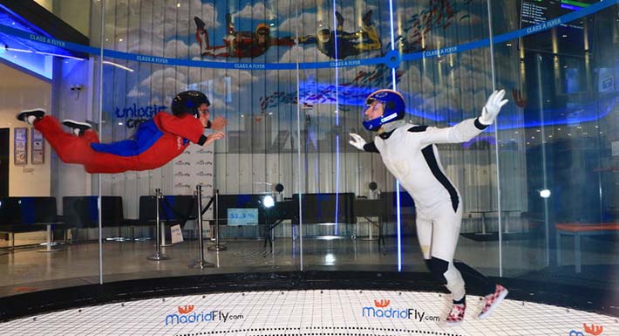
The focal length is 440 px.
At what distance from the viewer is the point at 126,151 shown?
3371 mm

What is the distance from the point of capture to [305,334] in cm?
330

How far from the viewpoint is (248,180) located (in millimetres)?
8070

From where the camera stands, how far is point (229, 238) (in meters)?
7.73

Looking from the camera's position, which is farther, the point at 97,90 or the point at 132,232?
the point at 132,232

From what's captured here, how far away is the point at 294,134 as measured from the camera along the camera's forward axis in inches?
305

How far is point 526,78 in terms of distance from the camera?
5.63 metres

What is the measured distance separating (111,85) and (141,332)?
4.27 metres

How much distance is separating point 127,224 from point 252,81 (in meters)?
3.38

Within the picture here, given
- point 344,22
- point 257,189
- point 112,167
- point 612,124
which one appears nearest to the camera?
point 112,167

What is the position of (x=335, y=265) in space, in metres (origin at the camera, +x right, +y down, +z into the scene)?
(0.32, 1.21, 5.41)

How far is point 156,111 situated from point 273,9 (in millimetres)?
2963

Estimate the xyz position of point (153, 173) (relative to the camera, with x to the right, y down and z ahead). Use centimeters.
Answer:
(-299, 10, 838)

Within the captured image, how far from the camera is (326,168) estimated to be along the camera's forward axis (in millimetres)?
7180

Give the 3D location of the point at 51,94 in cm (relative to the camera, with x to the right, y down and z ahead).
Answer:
(-314, -89, 532)

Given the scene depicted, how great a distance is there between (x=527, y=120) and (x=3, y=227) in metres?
6.89

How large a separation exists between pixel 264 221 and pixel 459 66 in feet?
11.6

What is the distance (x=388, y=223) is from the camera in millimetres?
6312

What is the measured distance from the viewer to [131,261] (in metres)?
6.55

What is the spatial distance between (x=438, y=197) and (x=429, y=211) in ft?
0.37

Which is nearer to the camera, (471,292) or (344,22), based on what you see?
(471,292)

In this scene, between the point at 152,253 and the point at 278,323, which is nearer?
the point at 278,323

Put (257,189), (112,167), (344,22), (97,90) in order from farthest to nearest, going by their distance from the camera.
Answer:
(257,189) > (344,22) > (97,90) > (112,167)
